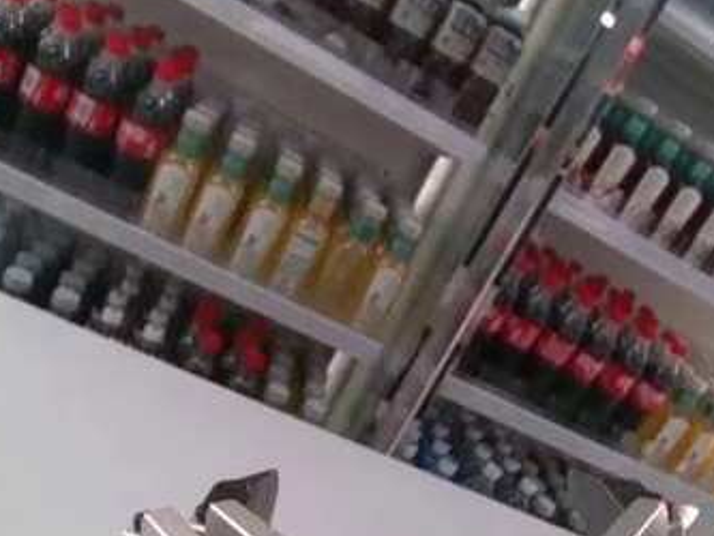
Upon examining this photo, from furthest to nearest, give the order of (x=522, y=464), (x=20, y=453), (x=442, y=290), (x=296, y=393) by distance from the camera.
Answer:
(x=522, y=464) → (x=296, y=393) → (x=442, y=290) → (x=20, y=453)

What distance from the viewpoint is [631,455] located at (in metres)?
1.264

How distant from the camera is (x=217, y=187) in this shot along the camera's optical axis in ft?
3.498

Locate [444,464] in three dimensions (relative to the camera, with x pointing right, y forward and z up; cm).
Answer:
(15.7, 123.3, -34.8)

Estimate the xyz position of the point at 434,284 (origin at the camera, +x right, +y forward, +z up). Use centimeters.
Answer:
(11.9, 108.1, -2.6)

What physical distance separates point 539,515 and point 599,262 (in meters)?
0.566

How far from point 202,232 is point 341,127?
1.373 ft

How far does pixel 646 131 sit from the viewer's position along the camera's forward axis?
3.811 ft

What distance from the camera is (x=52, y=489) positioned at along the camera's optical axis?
38.9cm

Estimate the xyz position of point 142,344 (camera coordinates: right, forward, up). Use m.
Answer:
(-0.329, 1.096, -0.118)

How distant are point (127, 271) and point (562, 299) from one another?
30.27 inches

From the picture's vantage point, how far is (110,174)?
1064mm

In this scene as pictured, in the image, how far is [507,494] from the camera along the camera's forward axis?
4.141 feet

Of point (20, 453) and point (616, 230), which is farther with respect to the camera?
point (616, 230)

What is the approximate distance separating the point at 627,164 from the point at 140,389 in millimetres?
910

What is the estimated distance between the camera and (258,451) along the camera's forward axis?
1.731 feet

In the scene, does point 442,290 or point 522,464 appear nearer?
point 442,290

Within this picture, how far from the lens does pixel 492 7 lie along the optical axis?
1.094 meters

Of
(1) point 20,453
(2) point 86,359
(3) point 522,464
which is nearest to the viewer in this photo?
(1) point 20,453

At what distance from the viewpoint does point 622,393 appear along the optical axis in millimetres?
1234

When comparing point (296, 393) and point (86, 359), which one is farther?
point (296, 393)

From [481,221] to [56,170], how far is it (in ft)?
2.025

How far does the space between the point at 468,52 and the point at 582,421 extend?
66.9 cm
